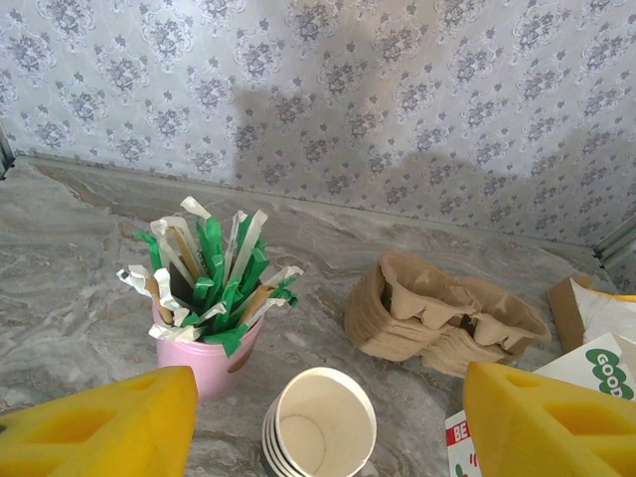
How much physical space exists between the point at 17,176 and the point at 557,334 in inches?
35.60

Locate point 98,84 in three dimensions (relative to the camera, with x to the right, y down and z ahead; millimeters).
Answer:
(-312, -215, 538)

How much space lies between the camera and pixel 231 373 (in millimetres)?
407

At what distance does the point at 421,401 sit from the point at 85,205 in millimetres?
558

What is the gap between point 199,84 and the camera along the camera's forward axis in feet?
1.80

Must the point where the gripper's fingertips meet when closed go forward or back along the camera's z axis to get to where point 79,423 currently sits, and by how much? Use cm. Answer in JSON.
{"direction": "back", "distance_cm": 2.1}

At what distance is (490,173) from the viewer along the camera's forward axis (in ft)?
2.32

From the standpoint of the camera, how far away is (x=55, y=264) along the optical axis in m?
0.50

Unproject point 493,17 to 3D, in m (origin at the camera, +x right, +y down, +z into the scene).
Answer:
(0.220, -0.286, 0.498)

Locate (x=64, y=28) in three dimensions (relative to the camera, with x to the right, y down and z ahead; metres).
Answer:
(-0.322, -0.262, 0.480)

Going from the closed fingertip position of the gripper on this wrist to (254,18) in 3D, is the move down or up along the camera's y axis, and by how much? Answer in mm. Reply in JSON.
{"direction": "up", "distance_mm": 311}

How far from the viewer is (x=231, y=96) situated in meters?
0.56

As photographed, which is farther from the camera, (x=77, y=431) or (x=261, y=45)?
(x=261, y=45)

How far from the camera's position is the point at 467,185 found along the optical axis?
0.73 meters

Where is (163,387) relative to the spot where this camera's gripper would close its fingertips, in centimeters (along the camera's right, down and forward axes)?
(-3.4, -0.5, -1.5)

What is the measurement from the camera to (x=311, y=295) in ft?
1.92

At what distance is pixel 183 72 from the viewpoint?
531 millimetres

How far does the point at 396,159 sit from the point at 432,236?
172 mm

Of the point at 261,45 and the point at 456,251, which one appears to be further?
the point at 456,251

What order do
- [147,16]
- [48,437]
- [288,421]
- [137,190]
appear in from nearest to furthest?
1. [48,437]
2. [288,421]
3. [147,16]
4. [137,190]

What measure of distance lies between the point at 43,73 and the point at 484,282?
2.142 feet

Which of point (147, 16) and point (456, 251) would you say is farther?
point (456, 251)

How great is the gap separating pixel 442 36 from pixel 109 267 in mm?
543

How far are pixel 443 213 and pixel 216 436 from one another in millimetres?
572

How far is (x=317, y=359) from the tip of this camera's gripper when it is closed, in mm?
448

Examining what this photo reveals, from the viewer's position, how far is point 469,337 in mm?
458

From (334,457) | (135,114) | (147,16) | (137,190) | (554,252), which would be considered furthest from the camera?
(554,252)
